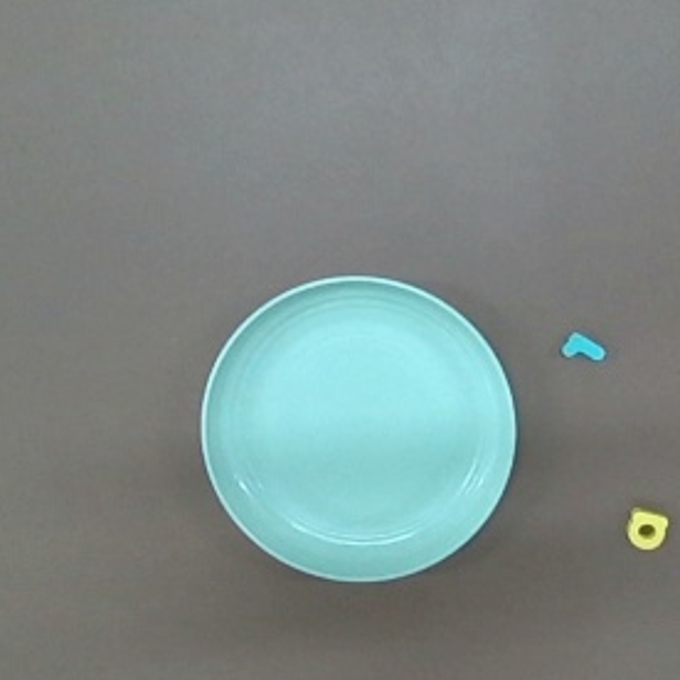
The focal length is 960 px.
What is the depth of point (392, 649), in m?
0.66
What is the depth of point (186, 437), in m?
0.63
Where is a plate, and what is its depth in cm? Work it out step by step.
Location: (360, 415)
Endpoints: (203, 428), (513, 428)
Size in the image = 513 - 203 = 310 px
Actual size ~ 19.7 cm
Distance = focal length * actual size / size in the image = 960 * 19.7 / 310 = 61.0 cm
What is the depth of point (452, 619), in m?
0.65
